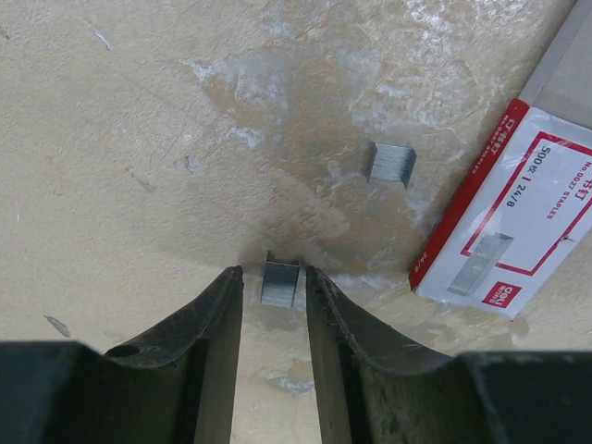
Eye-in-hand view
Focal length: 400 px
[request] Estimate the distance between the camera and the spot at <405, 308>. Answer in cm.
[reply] 16.2 cm
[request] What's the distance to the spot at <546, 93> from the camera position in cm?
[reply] 11.7 cm
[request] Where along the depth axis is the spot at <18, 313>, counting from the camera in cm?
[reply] 17.4 cm
